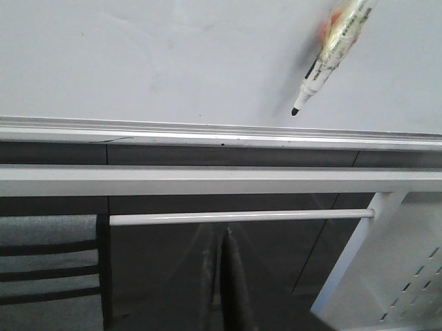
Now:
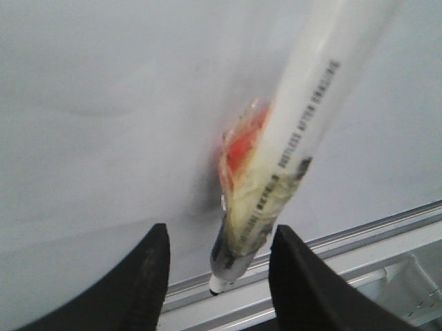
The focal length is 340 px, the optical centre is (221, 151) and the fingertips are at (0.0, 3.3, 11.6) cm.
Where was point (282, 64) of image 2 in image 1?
out of view
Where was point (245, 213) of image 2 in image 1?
[335, 40]
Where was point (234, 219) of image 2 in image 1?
[327, 48]
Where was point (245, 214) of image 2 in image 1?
[335, 41]
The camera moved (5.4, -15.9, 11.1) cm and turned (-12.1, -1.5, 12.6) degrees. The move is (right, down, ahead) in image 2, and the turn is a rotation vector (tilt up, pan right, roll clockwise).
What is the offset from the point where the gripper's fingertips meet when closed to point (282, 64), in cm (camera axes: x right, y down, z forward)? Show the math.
In image 1: out of view, so can't triangulate
Depth ~ 9.7 cm
Right of the camera = (x - centre x) * depth / focal length = (282 - 221) * 9.7 / 340 = 1.7 cm
Down from the camera = (y - centre y) * depth / focal length = (64 - 151) * 9.7 / 340 = -2.5 cm
From the fingertips = (right, down, depth) - fingertips = (1.7, -2.5, 9.7) - (0.0, 3.3, 11.6) = (1.7, -5.8, -1.9) cm
Between the fingers? no
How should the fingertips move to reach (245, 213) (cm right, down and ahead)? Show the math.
In image 1: (335, 40)
Lens distortion: small
Corrected for the turn = (335, 40) rotated by (12.1, 1.5, -12.6) degrees = (319, -75)
Shift in y = -75 - 213 = -288 px
Pixels from centre = -75 - 151 = -226 px
Depth = (focal length * move down - pixels from centre * move ahead) / shift = (340 * (-15.9) - (-226) * 11.1) / (-288) = (-5406 - (-2508.6)) / (-288) = -2897.4 / (-288) = 10.1 cm
Right of the camera = (x - centre x) * depth / focal length = (245 - 221) * 10.1 / 340 = 0.7 cm
Down from the camera = (y - centre y) * depth / focal length = (213 - 151) * 10.1 / 340 = 1.8 cm
From the fingertips = (right, down, depth) - fingertips = (0.7, 1.8, 10.1) - (0.0, 3.3, 11.6) = (0.7, -1.5, -1.5) cm
Between the fingers? no
